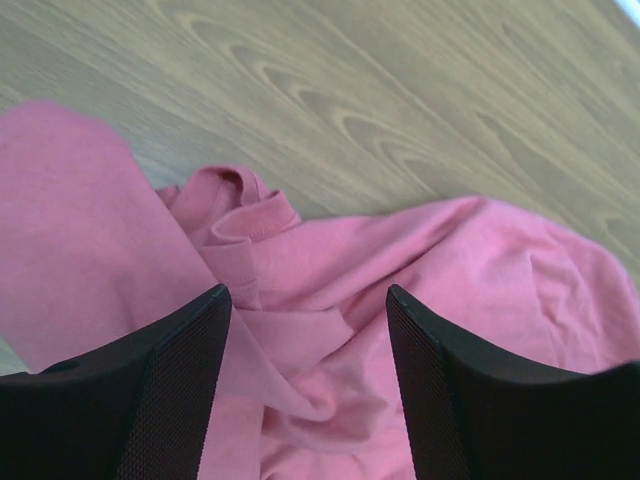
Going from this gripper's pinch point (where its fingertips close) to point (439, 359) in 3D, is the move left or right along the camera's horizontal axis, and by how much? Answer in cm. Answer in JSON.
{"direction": "right", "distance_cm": 3.2}

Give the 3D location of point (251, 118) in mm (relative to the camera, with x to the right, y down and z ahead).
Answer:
(-45, -80, 249)

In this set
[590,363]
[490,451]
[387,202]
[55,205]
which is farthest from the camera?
[590,363]

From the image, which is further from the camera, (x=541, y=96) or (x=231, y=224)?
(x=541, y=96)

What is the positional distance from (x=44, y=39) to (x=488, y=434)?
266 mm

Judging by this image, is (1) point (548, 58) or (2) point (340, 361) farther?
(1) point (548, 58)

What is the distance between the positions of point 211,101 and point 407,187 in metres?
0.150

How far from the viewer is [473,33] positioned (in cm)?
33.3

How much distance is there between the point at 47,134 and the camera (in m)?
0.191

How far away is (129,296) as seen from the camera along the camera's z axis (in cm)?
19.3

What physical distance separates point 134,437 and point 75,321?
13.7cm

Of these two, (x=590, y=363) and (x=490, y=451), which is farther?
(x=590, y=363)

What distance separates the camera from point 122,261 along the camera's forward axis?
19.3 cm

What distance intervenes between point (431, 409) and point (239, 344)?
5.04 inches

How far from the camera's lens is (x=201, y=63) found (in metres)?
0.239

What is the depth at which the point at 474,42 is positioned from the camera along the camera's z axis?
332 mm

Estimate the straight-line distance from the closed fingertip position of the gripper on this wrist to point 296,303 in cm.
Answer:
8.7

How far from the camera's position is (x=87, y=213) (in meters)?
0.190

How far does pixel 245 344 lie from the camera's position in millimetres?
199

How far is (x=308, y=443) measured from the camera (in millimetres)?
228

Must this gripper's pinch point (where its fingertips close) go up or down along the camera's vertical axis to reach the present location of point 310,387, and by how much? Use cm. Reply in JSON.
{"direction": "down", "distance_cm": 6.4}

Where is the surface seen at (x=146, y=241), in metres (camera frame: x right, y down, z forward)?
(-0.089, -0.002, 0.197)

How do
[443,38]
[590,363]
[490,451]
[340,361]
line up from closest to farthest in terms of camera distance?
[490,451] < [340,361] < [443,38] < [590,363]

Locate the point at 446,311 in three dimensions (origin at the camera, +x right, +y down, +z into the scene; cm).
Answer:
(8.6, 4.7, 27.3)

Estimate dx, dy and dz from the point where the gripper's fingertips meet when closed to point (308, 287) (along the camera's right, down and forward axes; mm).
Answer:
(-2, 7, 91)

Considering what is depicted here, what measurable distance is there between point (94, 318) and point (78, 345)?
0.56 inches

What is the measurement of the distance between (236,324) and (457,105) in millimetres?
250
